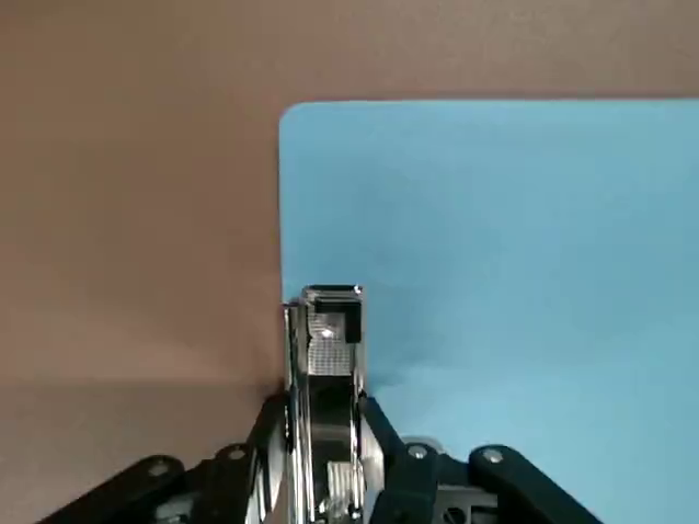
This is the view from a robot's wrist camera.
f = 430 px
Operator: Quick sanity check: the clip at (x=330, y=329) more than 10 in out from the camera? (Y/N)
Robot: N
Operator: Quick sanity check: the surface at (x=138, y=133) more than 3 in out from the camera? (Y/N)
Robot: Y
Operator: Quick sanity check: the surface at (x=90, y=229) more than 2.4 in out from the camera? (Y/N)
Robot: Y
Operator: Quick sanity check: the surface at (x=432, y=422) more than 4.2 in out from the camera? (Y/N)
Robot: Y
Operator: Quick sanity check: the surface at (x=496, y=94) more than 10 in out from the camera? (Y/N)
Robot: N
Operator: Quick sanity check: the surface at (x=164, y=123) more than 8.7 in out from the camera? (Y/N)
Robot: N
